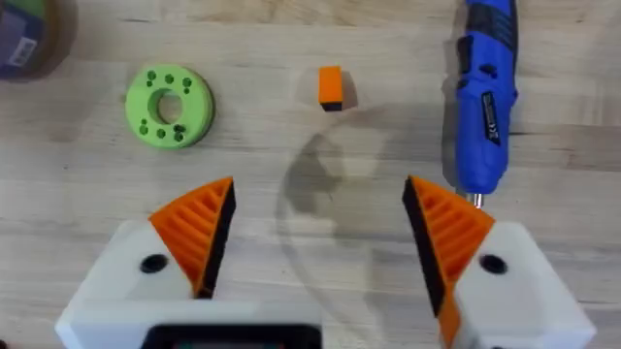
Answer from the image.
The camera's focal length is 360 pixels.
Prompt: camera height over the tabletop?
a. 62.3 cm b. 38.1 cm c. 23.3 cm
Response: b

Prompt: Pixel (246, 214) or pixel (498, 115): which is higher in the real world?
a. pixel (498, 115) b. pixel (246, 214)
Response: a

